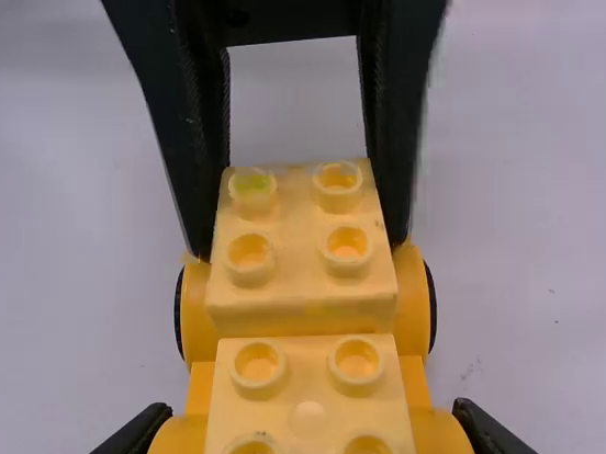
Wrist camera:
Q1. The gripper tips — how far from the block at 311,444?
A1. 0.030 metres in a straight line.

